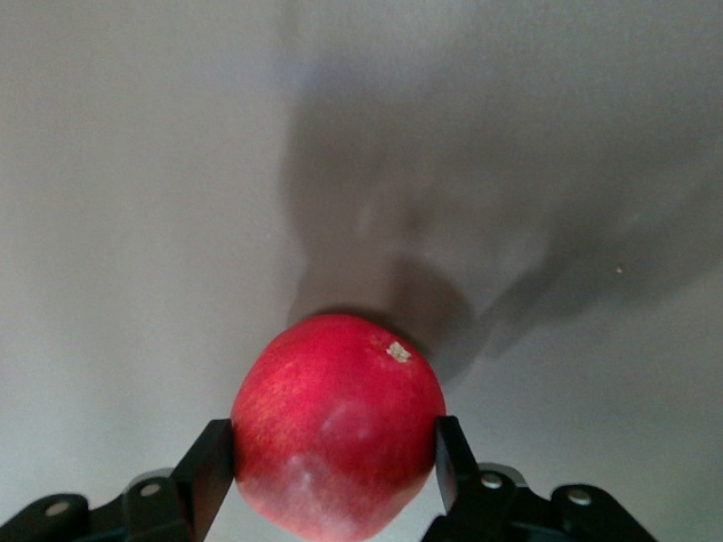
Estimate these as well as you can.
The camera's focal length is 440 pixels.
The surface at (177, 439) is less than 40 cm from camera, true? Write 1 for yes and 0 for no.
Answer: 1
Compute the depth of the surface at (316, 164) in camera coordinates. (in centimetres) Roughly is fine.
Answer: 15
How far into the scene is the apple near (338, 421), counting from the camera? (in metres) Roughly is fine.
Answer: 0.13
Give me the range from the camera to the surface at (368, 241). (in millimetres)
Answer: 157
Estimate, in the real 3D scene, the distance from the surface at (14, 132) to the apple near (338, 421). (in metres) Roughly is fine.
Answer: 0.17
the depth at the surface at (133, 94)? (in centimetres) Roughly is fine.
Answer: 15
